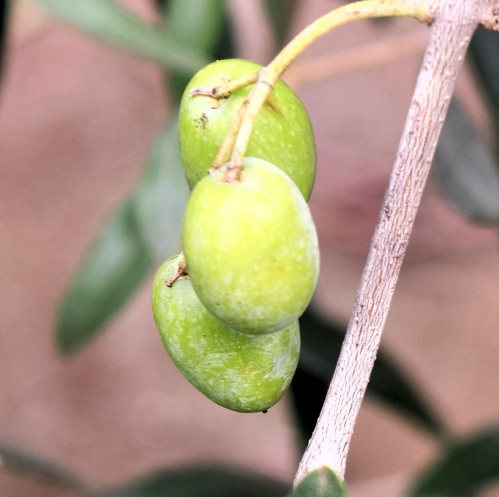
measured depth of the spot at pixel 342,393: 0.148 m
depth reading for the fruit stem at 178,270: 0.151 m
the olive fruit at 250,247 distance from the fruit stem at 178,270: 0.020 m
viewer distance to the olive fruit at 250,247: 0.133 m
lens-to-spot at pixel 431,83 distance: 0.151 m
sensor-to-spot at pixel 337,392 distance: 0.148 m
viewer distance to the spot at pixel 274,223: 0.134 m
